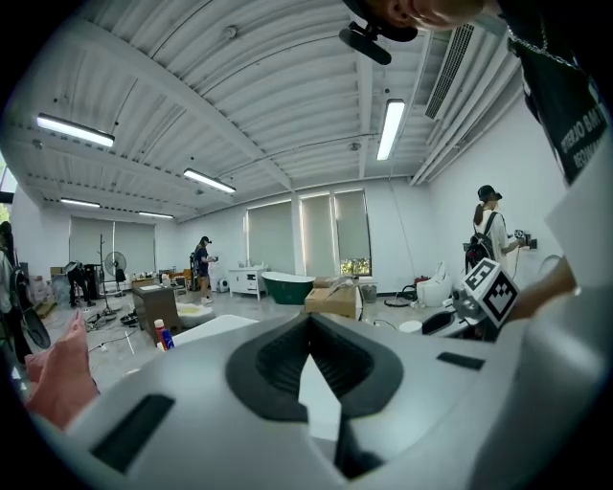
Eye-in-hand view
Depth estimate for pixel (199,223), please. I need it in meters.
approximately 4.73 m

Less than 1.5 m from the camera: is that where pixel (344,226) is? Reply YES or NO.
NO

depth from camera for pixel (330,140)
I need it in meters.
approximately 2.02 m

